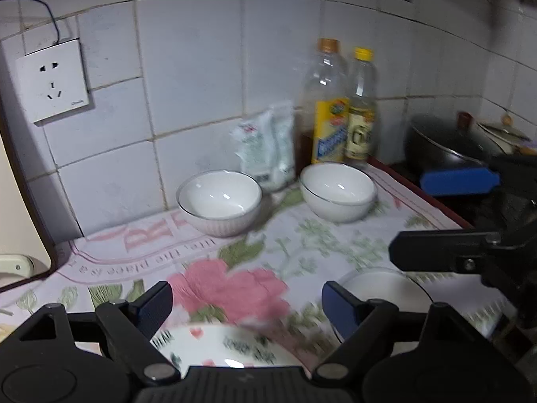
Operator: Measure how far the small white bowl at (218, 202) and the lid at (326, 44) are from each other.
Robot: Approx. 30.8 cm.
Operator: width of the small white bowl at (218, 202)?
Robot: Approx. 11.9 cm.
